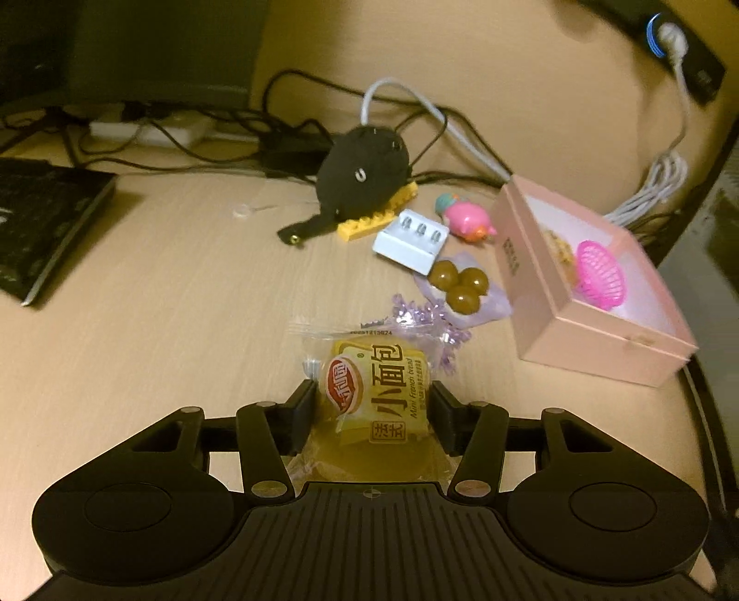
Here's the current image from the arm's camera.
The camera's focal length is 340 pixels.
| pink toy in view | 1 |
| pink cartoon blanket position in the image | Not visible |
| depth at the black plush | 25 centimetres |
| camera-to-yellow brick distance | 29 centimetres |
